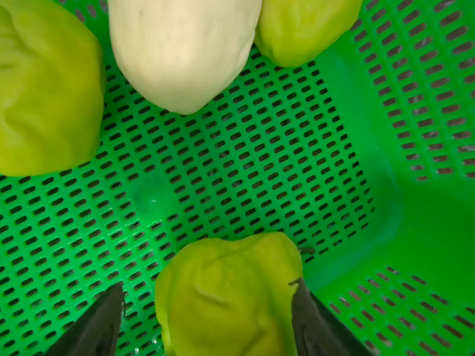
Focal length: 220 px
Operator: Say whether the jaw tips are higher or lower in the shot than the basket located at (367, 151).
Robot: lower
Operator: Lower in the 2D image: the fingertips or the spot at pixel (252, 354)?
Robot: the spot at pixel (252, 354)
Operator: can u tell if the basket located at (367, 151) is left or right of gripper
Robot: right
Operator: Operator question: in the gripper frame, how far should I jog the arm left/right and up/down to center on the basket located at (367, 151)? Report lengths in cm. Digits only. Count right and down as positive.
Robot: 10.9, -3.0
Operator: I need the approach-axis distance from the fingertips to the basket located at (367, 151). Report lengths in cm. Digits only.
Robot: 7.8
